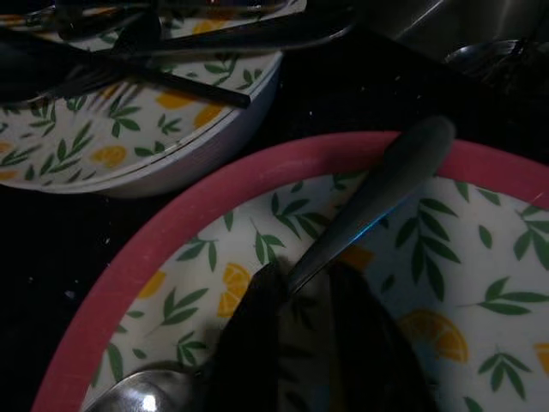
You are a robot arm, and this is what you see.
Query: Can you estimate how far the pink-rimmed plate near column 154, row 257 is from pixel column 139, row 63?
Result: 0.088 metres
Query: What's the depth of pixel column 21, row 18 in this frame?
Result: 0.186 metres
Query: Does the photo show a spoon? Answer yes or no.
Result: yes
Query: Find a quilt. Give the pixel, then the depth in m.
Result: no quilt in this image
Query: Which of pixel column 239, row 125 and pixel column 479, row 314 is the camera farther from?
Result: pixel column 239, row 125
